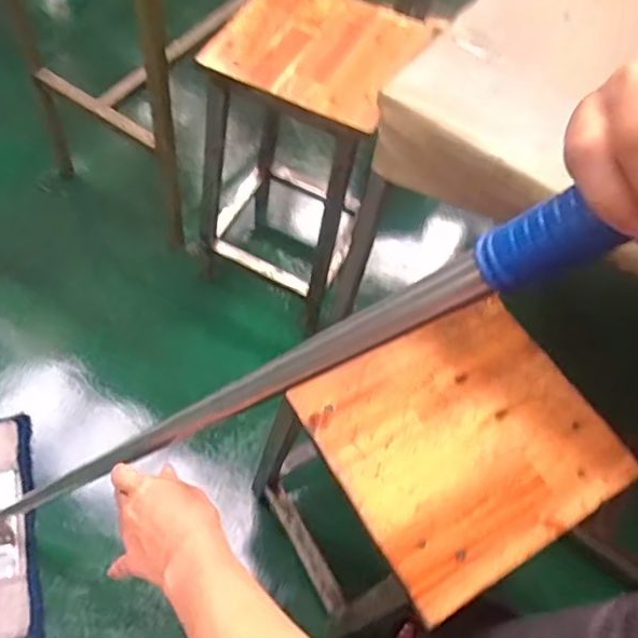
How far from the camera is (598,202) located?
0.20 m

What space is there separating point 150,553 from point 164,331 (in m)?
0.99

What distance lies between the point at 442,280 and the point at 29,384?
1240 millimetres

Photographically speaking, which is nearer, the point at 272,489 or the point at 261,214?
the point at 272,489

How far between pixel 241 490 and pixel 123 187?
0.83m

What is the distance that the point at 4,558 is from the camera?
109.5 cm

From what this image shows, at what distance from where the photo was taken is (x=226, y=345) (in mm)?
1377

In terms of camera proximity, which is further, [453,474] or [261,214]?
[261,214]

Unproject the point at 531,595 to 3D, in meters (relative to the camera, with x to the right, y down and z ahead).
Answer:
(0.354, 0.461, 1.082)

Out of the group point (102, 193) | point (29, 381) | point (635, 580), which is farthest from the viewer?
point (102, 193)

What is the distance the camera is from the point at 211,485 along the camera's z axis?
4.159 ft

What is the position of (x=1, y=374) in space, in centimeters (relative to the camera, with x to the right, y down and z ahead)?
(-69.1, 12.0, 129.7)

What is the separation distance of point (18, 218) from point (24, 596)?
0.97m

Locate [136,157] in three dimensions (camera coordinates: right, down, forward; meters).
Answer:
(-0.463, -0.411, 1.504)

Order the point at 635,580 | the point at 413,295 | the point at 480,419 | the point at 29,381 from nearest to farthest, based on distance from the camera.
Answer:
the point at 413,295 → the point at 480,419 → the point at 635,580 → the point at 29,381

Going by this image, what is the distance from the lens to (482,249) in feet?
0.84

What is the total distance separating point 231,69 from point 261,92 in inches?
2.41

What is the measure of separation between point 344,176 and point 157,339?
666 millimetres

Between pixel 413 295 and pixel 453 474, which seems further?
pixel 453 474

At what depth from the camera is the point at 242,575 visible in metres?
0.39

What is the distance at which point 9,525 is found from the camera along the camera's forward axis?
3.670ft

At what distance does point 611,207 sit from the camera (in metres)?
0.20

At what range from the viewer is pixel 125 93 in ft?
4.00
